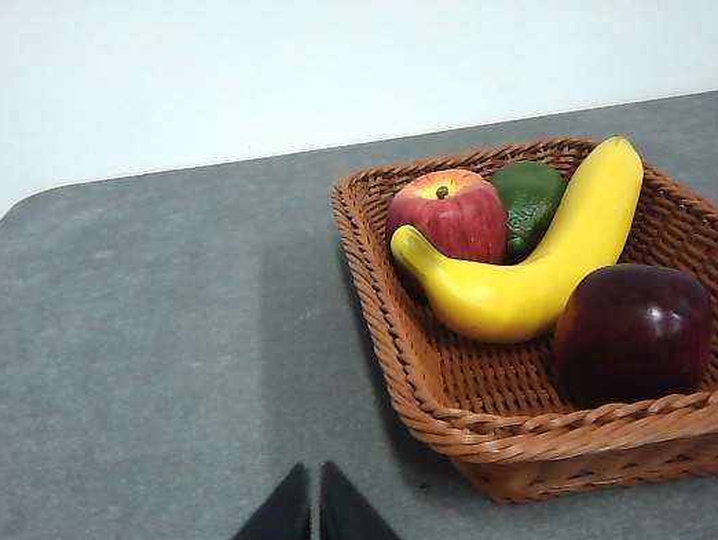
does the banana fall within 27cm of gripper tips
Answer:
Yes
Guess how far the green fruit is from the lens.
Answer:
38.0cm
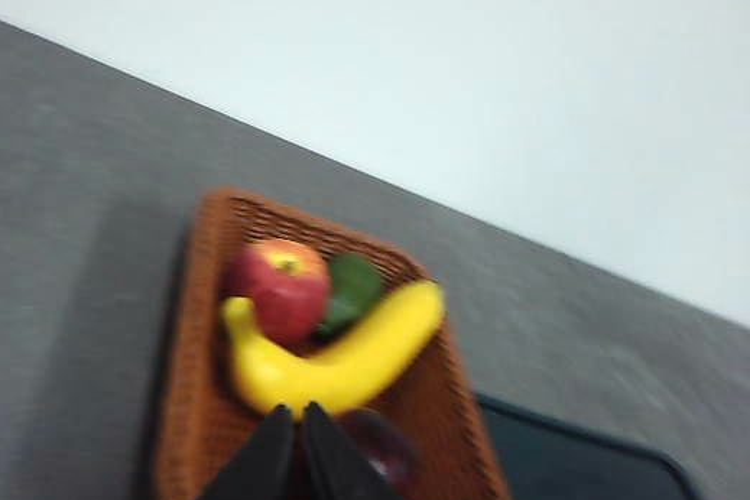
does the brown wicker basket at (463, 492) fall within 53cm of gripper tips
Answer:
Yes
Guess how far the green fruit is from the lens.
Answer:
45.9cm
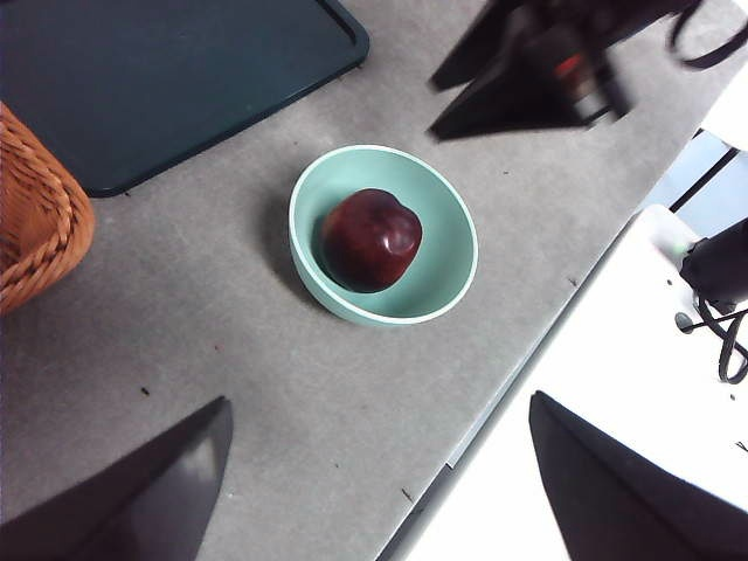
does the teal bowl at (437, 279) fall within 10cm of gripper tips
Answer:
No
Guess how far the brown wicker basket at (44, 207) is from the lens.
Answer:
25.0cm
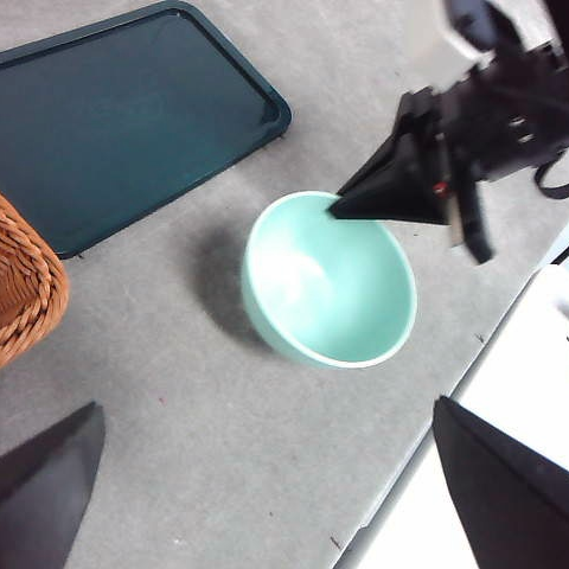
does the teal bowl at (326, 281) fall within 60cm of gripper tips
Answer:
Yes
